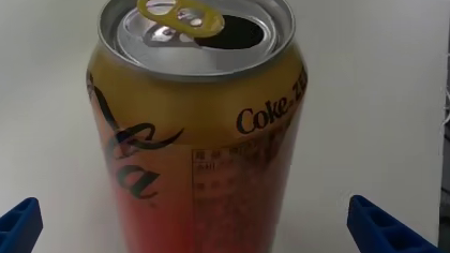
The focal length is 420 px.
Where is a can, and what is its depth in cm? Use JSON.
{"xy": [196, 135], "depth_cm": 10.4}
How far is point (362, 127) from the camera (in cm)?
25.8
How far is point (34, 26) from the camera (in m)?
0.348
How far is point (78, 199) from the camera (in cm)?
22.0
